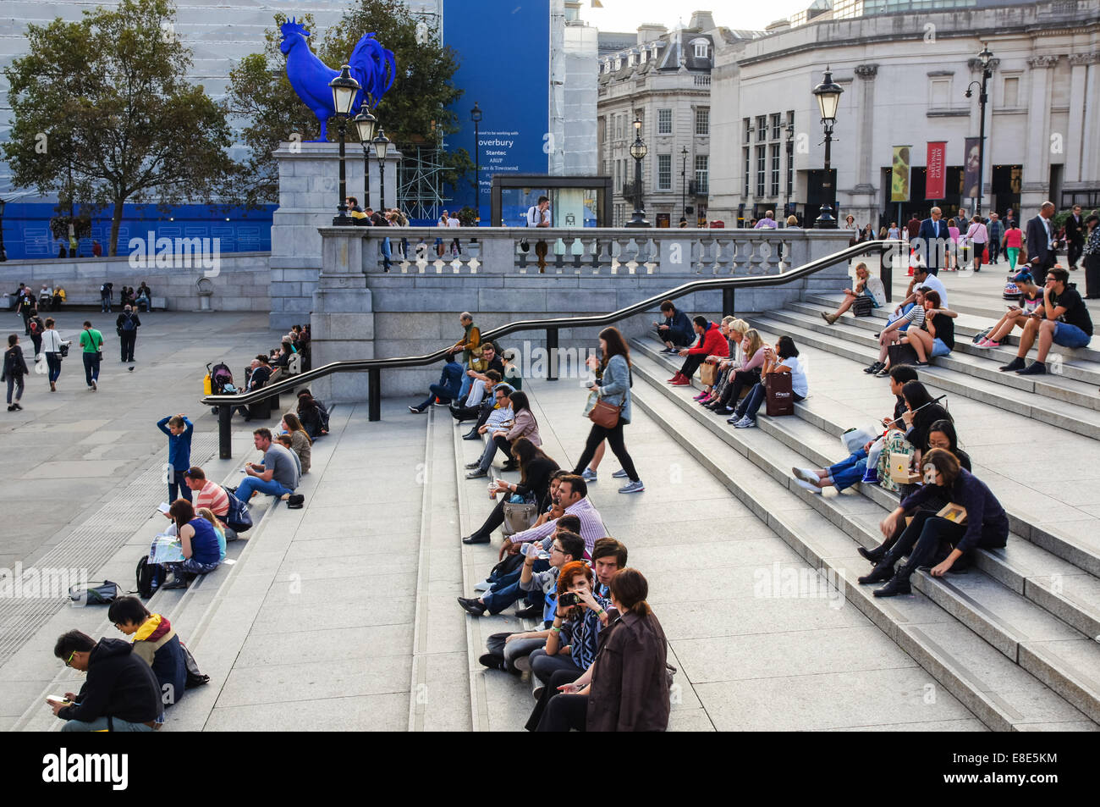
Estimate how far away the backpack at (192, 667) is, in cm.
784.0
